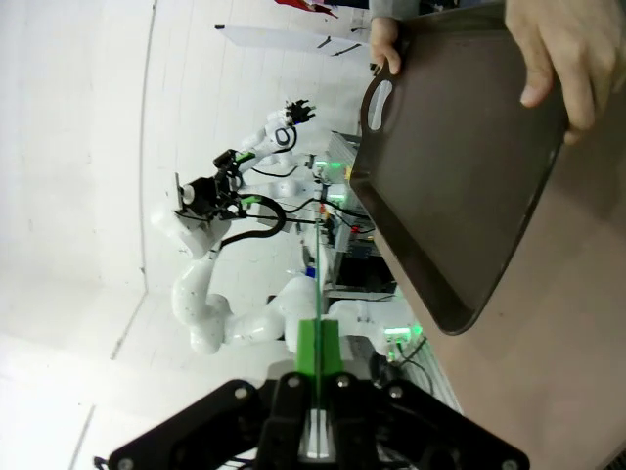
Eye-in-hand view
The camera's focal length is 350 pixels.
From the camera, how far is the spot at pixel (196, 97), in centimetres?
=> around 276.0 cm
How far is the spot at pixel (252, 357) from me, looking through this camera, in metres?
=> around 3.150 m
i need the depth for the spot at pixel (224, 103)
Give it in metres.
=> around 2.817 m
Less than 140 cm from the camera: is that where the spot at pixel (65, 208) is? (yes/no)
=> no
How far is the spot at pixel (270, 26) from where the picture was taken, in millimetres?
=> around 2547 mm
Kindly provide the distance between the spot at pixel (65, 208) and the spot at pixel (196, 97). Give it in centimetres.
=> around 185.1 cm
